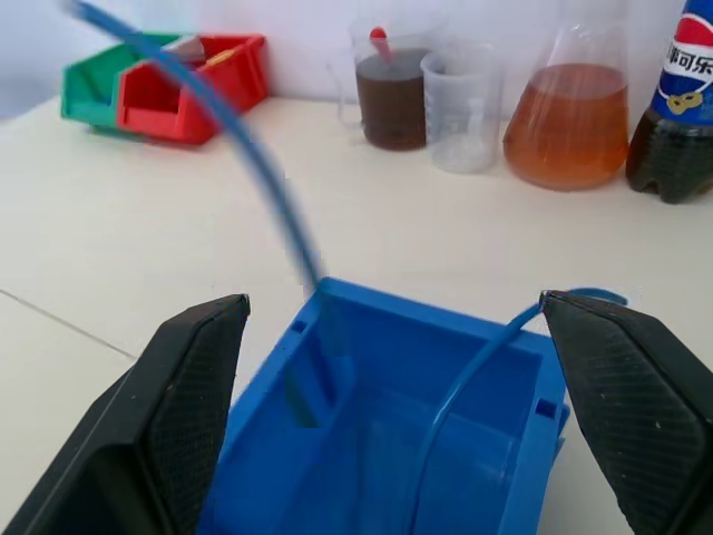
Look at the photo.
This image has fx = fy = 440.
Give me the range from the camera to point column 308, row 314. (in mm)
214

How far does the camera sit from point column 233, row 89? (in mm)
577

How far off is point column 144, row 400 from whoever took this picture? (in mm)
61

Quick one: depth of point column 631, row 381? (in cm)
7.0

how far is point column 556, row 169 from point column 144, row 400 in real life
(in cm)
41.0

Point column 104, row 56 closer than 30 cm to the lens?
no

